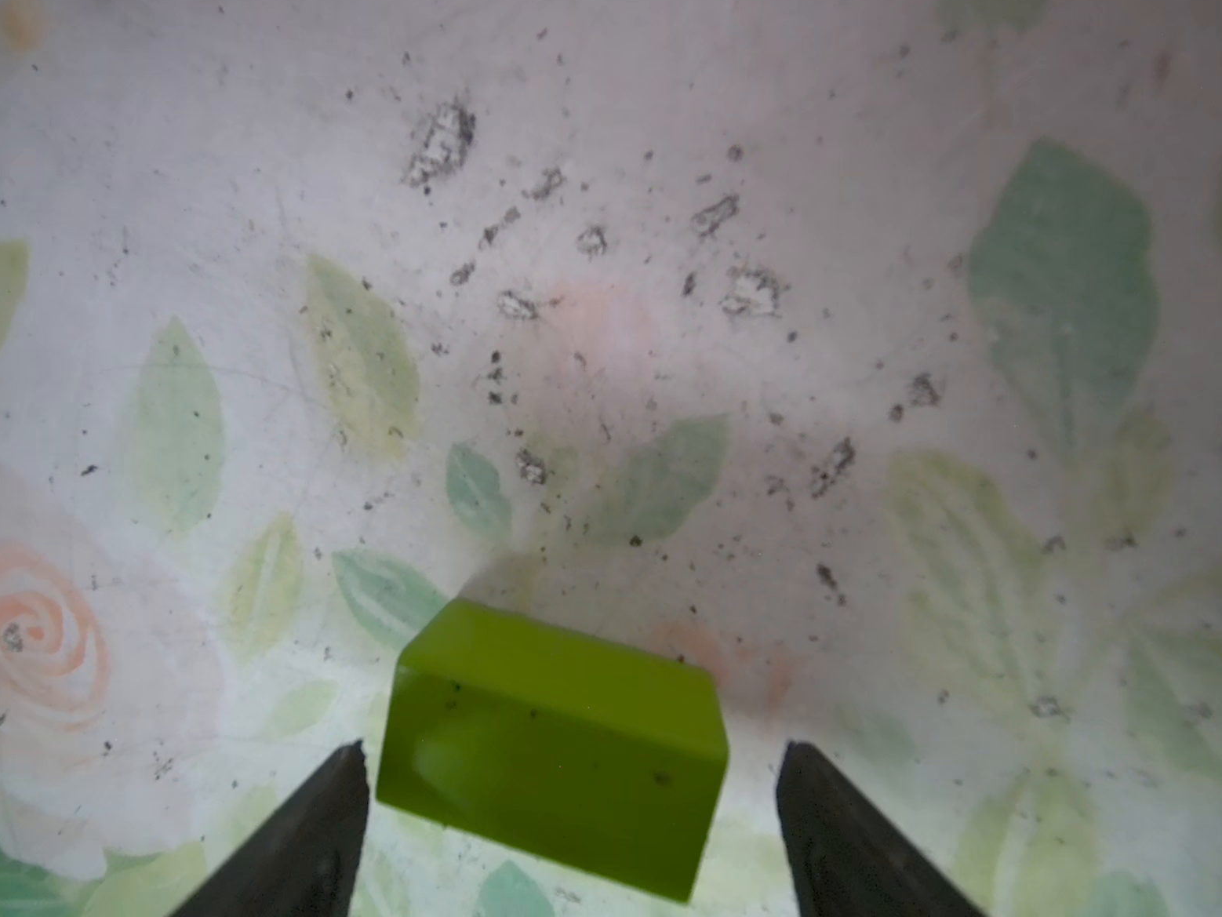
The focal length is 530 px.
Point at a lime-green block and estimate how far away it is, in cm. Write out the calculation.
Position in the image: (554, 738)
Endpoints: (391, 696), (718, 793)
Apparent size = √((718 − 391)² + (793 − 696)²) = 341 px
Physical size ≈ 6.1 cm
Distance from the camera = focal length × physical size ÷ apparent size = 530 × 6.1 ÷ 341 = 9.5 cm
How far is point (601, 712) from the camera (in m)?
0.095
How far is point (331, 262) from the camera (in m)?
0.116
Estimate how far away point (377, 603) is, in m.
0.126
